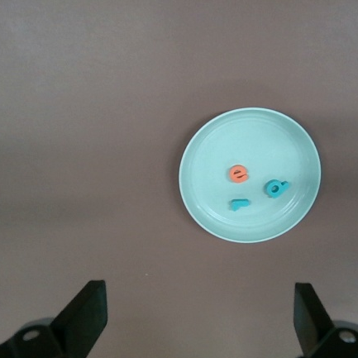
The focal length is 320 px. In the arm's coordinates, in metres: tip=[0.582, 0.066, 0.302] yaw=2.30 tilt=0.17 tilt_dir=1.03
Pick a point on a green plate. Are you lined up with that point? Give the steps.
Green plate: pixel (206, 159)
Spot straight below the gripper: (203, 157)
Offset right in the picture ≈ 0.004 m
Offset up in the picture ≈ -0.004 m
Picture right, in the arm's axes = (cos(yaw), sin(yaw)) = (cos(2.30), sin(2.30)) = (-0.666, 0.746)
Picture up, in the arm's axes = (-sin(yaw), cos(yaw)) = (-0.746, -0.666)
Move = offset right × picture right + offset up × picture up = 0.004 × (-0.666, 0.746) + (-0.004) × (-0.746, -0.666) = (0.000, 0.006) m
Goal = tip + move = (0.582, 0.066) + (0.000, 0.006) = (0.582, 0.072) m
Length of the move = √(0.000² + 0.006²) = 0.006 m
Lined up (within 0.02 m)? 0.006 < 0.02, so yes
